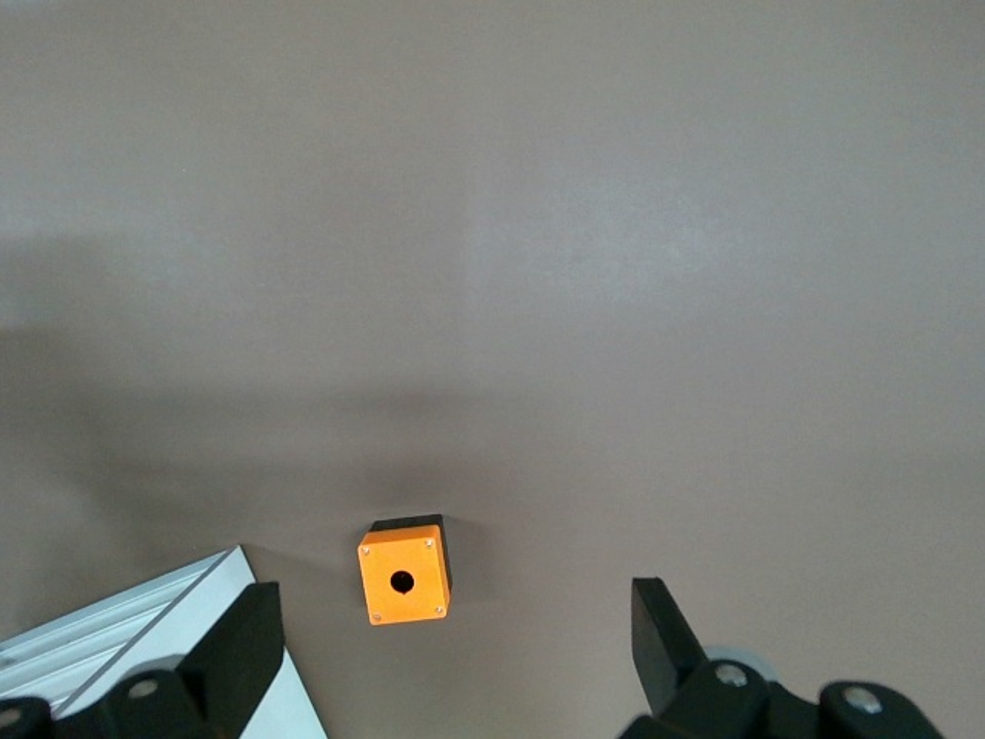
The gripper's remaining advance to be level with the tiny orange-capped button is 365 millimetres.
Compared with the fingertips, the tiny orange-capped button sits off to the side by 71 millimetres left.
